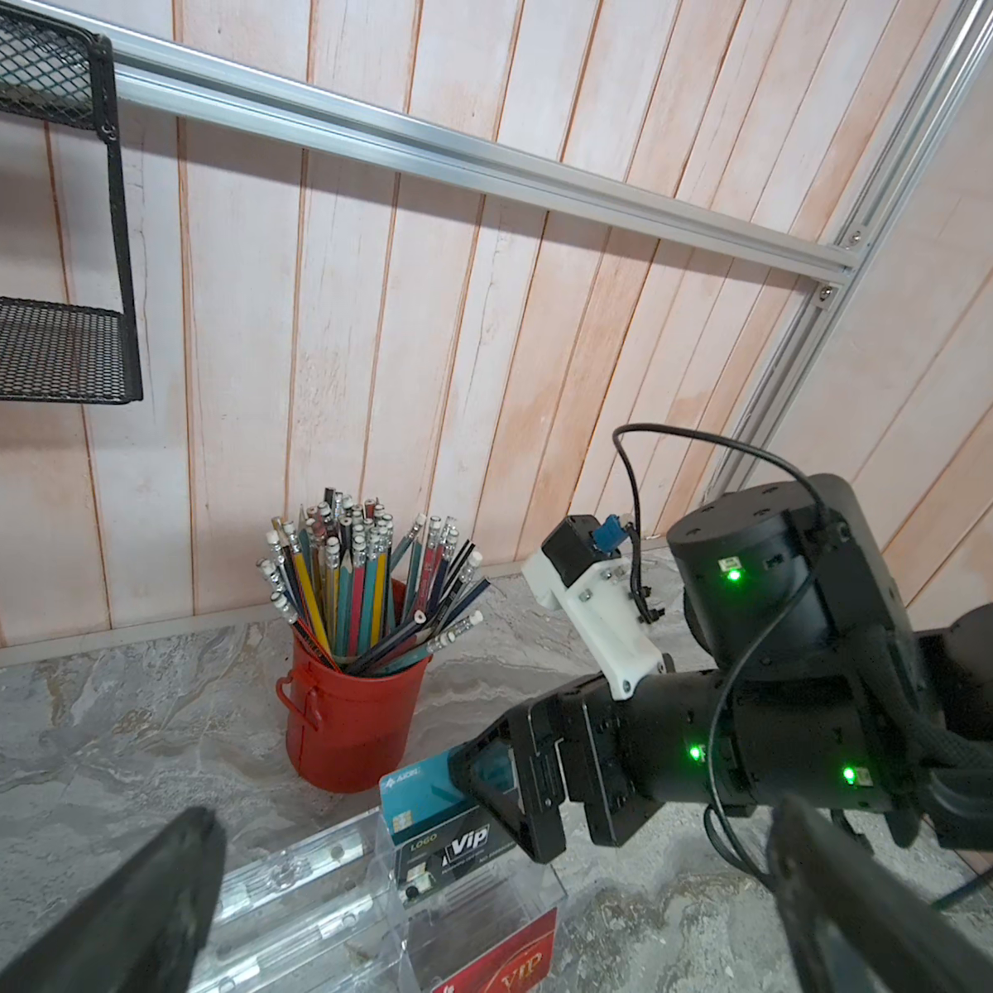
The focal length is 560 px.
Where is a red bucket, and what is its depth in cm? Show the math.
Position in the image: (350, 718)
Edge pixels: (287, 708), (409, 730)
Span in pixels = sqrt((409 - 287)**2 + (730 - 708)**2) = 124 px
Physical span ~ 8.4 cm
Distance = focal length * physical span / span in pixels = 560 * 8.4 / 124 = 37.9 cm
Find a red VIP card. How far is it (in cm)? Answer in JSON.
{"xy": [515, 963], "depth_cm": 31.9}
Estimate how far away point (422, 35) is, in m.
0.375
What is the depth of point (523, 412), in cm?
59.2
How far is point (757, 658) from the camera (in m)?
0.224
